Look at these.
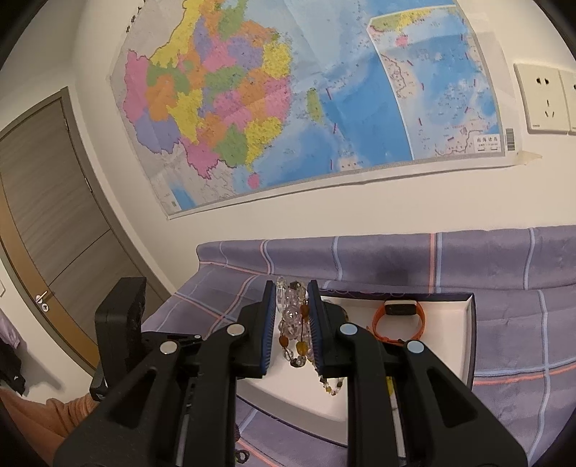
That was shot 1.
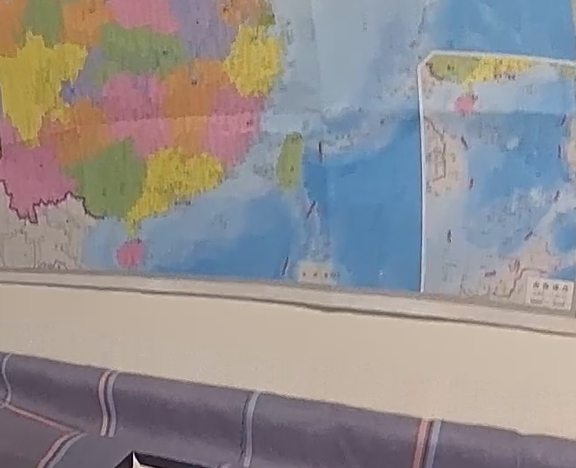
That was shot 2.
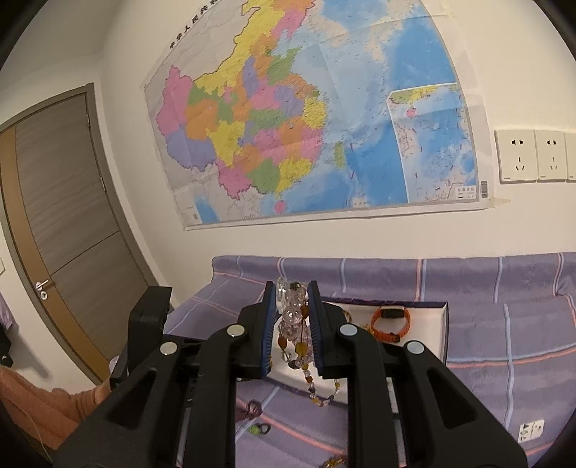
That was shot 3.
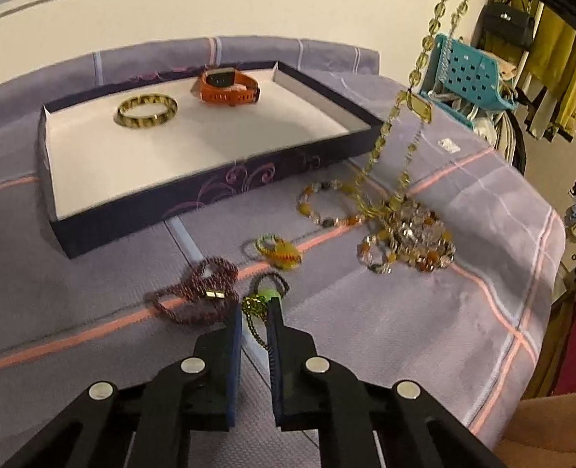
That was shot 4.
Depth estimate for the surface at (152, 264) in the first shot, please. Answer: 132.0 cm
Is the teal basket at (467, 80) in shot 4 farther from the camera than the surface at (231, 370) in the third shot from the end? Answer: Yes
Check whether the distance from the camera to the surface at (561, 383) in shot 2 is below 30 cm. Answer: No
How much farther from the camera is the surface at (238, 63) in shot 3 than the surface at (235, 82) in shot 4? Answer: 5.5 cm
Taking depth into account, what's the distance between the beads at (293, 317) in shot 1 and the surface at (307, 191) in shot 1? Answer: 27.2 cm
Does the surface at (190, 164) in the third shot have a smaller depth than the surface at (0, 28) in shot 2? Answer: No
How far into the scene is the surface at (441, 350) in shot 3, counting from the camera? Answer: 22.7 cm
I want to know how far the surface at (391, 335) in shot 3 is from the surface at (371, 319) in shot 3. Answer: 5.0 cm
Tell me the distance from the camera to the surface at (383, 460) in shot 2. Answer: 43.8 cm
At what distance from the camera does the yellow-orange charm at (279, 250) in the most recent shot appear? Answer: 17.1 cm
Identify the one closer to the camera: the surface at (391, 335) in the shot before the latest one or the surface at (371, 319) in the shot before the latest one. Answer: The surface at (391, 335) in the shot before the latest one
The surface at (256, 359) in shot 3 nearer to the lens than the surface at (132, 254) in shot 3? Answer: Yes
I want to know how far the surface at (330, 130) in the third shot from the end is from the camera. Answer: 42.5 cm
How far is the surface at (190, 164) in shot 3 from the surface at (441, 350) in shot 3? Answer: 76.1 cm
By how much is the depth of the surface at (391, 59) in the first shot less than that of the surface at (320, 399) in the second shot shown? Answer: 30.3 cm
